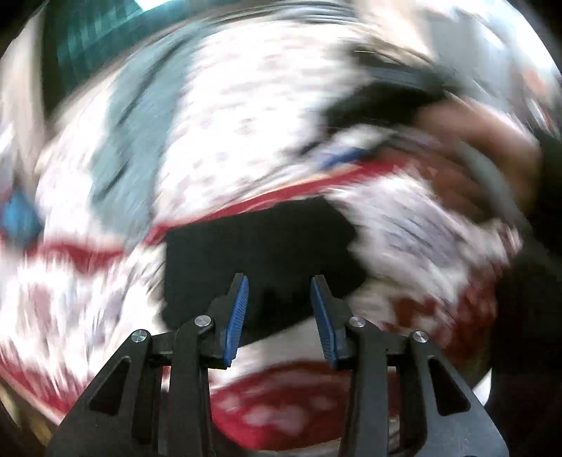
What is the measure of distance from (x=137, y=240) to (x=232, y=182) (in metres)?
0.303

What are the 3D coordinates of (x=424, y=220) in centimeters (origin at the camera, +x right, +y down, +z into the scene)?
(21.8, -1.3, 26.9)

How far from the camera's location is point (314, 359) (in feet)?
0.570

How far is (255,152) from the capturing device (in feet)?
1.728

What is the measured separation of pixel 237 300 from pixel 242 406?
0.448 ft

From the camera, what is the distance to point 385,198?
353mm

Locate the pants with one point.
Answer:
[260,260]

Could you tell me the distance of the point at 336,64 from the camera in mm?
520

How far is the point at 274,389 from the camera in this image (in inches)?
6.25

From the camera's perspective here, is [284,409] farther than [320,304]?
Yes

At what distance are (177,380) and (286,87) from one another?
2.206 feet

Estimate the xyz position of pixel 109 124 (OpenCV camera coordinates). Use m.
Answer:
(-0.497, -0.310, 0.432)

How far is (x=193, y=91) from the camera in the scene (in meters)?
0.489

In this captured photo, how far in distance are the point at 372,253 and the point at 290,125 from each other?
1.409 feet

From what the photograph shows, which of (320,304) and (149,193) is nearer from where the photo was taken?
(320,304)

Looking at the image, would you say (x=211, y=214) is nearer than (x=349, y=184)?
No

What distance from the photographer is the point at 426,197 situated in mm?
317

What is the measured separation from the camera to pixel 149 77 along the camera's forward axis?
42.8cm
